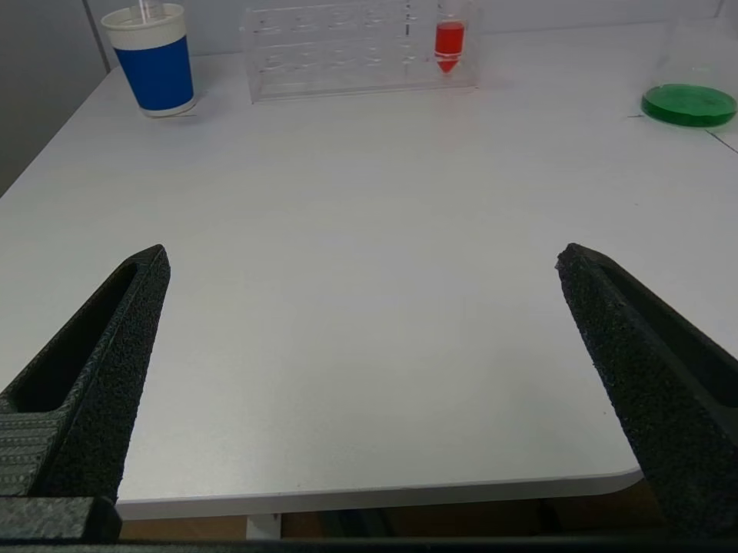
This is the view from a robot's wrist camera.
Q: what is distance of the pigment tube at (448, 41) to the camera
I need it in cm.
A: About 50.3 centimeters
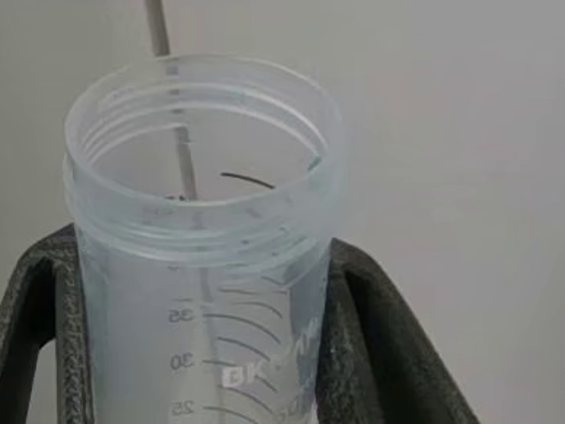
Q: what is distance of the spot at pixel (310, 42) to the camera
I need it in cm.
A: About 34.4 centimeters
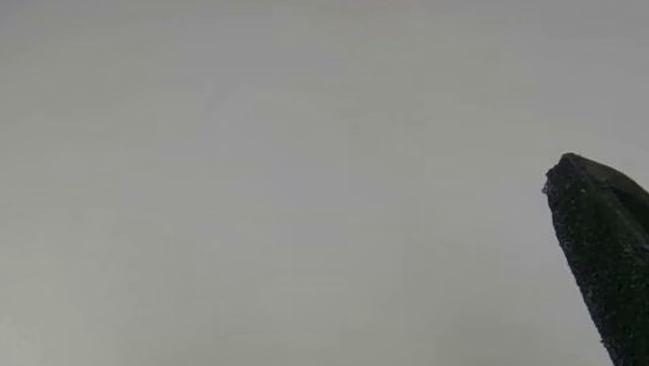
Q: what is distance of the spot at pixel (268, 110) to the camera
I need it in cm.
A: About 36.3 centimeters
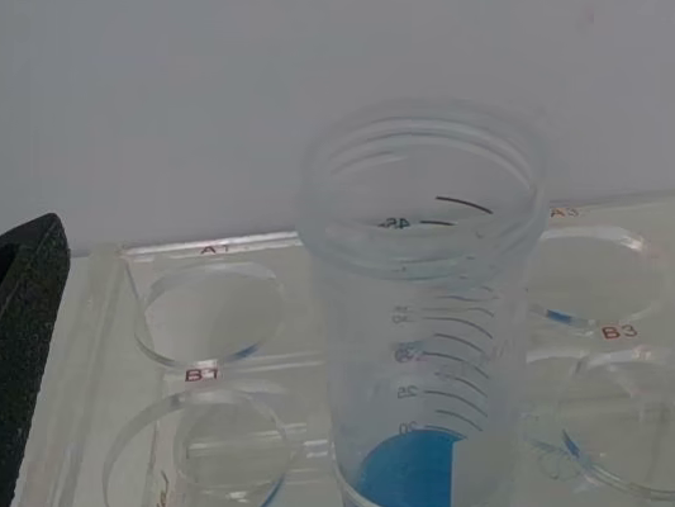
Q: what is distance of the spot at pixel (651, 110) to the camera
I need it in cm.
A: About 28.0 centimeters
